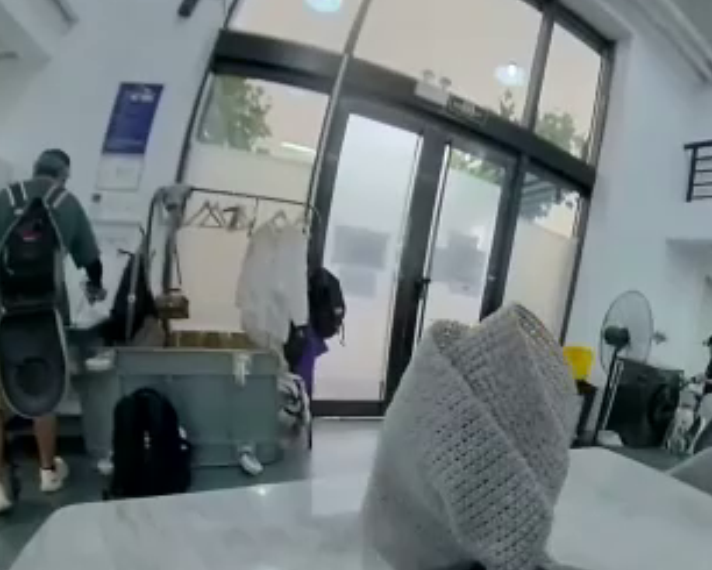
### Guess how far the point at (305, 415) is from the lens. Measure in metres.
2.29 m.

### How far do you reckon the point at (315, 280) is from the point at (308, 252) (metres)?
0.31 m.

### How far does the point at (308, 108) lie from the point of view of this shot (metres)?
2.74 m.

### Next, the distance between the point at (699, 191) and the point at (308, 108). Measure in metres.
4.18 m.

